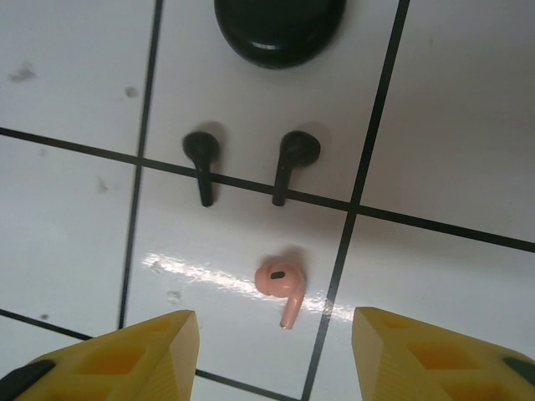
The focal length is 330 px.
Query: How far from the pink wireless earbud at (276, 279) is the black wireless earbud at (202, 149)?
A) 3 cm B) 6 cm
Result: B
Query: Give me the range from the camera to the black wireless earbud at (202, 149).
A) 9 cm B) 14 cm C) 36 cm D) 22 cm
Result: B
